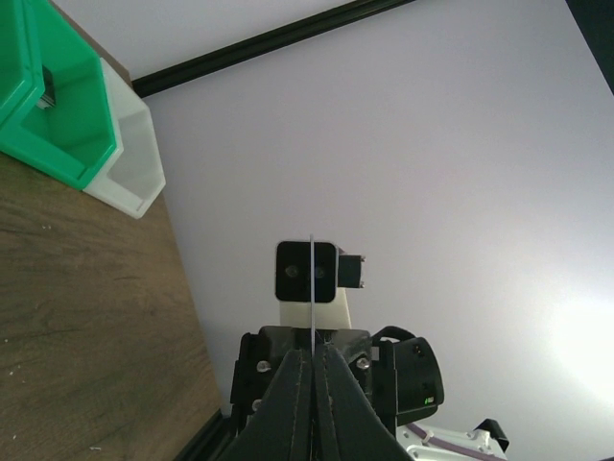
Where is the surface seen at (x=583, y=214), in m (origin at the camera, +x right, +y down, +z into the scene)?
(0.539, -0.038, 0.734)

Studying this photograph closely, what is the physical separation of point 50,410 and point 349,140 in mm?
662

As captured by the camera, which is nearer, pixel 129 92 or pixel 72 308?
pixel 72 308

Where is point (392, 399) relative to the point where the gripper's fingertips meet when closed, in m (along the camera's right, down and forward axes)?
(0.051, 0.069, 0.139)

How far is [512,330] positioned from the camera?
0.721 m

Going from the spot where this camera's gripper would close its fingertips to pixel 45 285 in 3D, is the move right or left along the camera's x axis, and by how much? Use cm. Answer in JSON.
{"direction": "left", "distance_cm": 27.0}

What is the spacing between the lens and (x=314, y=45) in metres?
0.827

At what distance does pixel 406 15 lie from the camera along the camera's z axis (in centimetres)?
81.7

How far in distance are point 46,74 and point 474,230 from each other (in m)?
0.743

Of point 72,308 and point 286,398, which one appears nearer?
point 286,398

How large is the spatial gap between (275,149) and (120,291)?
17.24 inches

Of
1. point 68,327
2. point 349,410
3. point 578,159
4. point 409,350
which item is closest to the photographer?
point 349,410

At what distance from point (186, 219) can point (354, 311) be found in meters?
0.400

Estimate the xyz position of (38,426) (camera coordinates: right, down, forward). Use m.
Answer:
(-0.234, 0.166, 0.319)

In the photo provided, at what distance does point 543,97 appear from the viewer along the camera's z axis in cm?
77.0

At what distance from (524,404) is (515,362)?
0.260ft

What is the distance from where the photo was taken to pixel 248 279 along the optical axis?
0.777 meters

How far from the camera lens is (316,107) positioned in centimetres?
81.0

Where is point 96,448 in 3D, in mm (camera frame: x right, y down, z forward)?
(-215, 215, 373)

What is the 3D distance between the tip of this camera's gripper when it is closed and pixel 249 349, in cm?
16.3

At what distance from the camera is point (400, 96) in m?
0.797

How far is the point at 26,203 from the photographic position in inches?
15.31

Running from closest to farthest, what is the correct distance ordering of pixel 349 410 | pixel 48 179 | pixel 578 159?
pixel 349 410 < pixel 48 179 < pixel 578 159

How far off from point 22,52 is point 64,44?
0.435 feet

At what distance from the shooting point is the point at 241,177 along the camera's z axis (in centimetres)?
80.4

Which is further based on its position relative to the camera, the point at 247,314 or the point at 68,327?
the point at 247,314

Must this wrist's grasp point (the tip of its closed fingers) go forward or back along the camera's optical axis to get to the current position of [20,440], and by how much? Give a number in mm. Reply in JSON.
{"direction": "forward", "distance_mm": 206}
